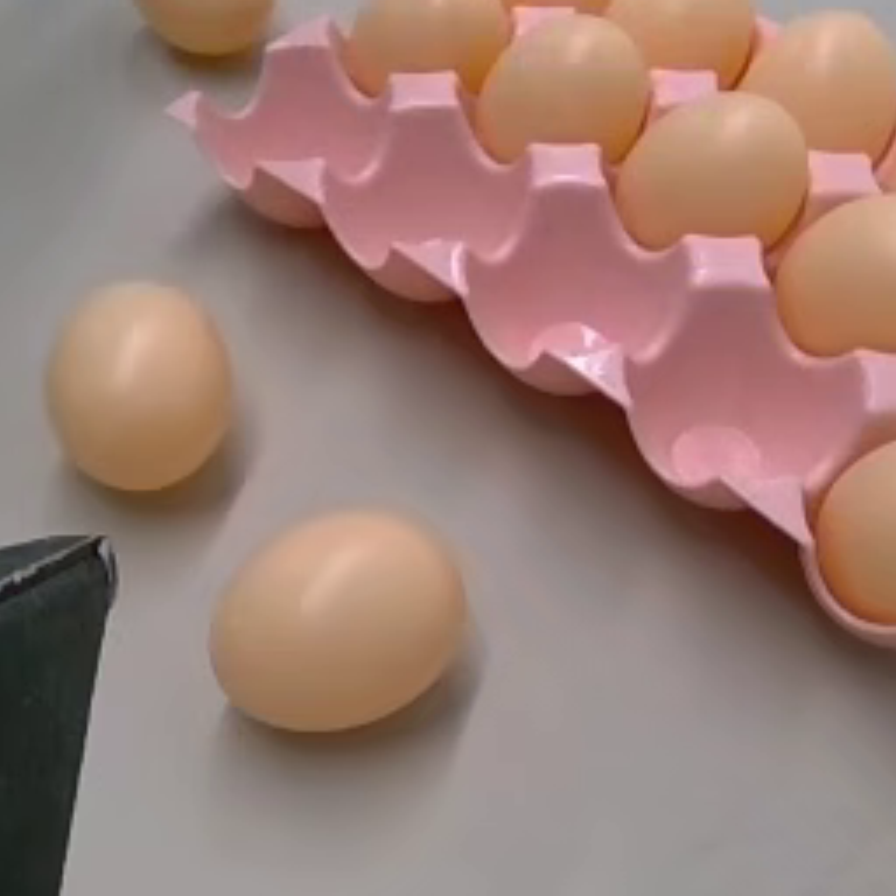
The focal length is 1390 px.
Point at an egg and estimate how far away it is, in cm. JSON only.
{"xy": [341, 624], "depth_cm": 24.0}
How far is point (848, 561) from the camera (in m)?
0.259
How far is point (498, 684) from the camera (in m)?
0.267
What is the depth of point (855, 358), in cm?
28.2
